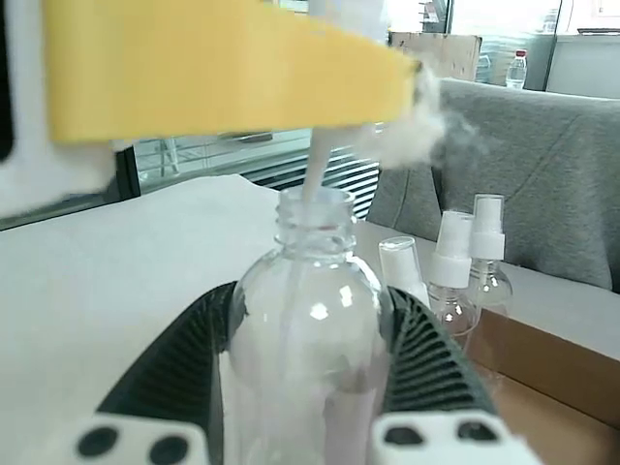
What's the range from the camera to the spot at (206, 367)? 97 millimeters
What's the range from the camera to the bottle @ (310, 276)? 109 millimeters
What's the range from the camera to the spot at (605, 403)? 307 millimeters
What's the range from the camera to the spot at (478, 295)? 293 millimeters
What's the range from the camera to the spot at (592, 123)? 421 millimeters
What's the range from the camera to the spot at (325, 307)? 109 millimeters
